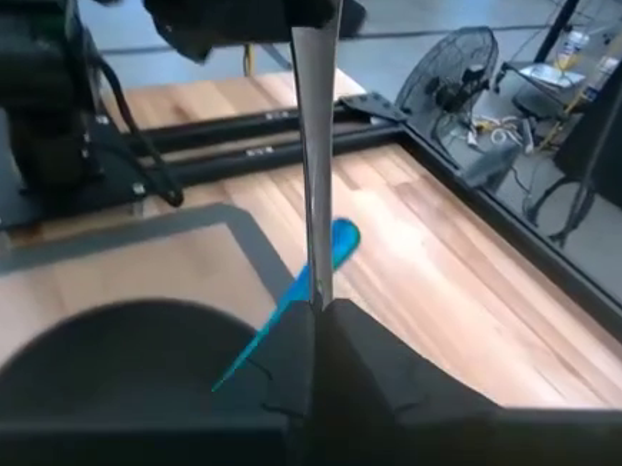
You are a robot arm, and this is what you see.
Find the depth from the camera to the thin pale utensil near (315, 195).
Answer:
About 10.5 cm.
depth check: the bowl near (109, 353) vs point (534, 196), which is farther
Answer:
Point (534, 196).
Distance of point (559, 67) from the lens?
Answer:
About 290.9 cm.
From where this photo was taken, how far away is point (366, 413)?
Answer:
About 7.3 cm.
